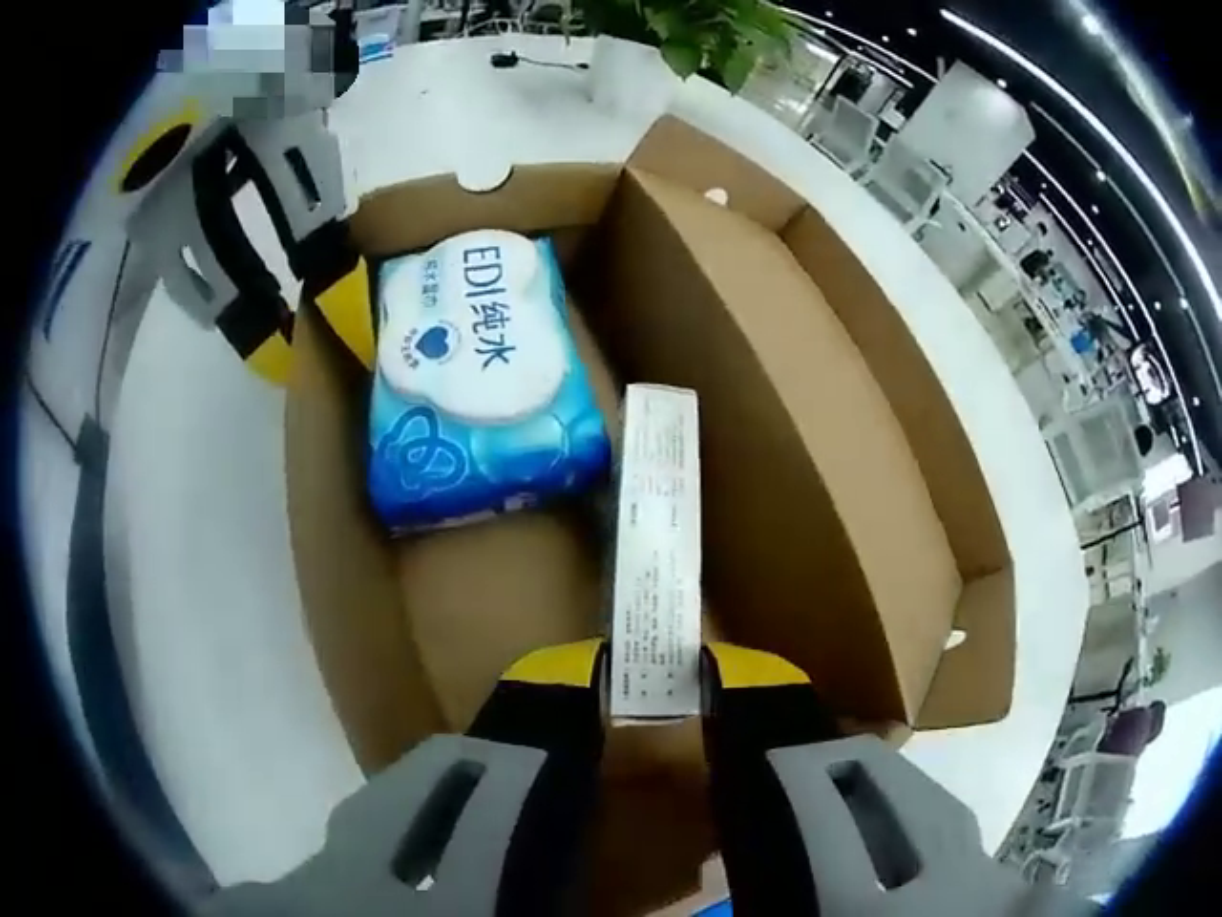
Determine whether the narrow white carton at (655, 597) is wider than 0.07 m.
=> no
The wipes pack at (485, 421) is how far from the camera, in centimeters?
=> 13.5 cm
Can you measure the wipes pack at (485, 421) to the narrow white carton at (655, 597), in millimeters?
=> 83 mm
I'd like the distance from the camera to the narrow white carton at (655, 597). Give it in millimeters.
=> 123 mm
